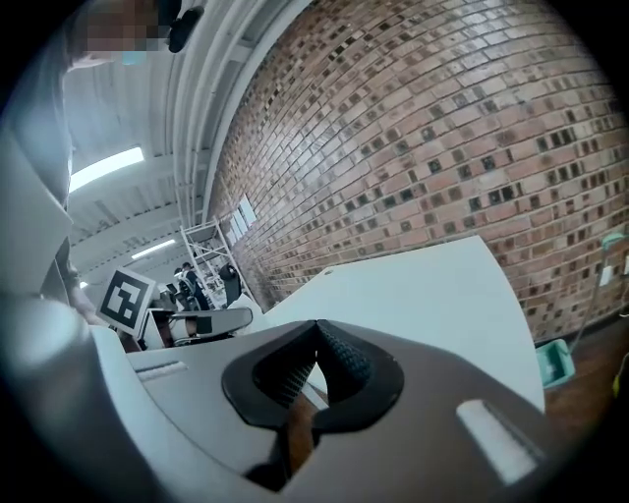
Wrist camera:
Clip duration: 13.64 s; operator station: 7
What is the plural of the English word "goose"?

The plural of "goose" is "geese".

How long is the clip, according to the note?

The clip lasts 13.64 s.

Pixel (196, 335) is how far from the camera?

Approximately 12.6 centimetres.

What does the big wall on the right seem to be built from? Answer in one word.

Brick

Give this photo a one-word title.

Gripper

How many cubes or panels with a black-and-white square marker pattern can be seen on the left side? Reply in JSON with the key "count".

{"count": 1}

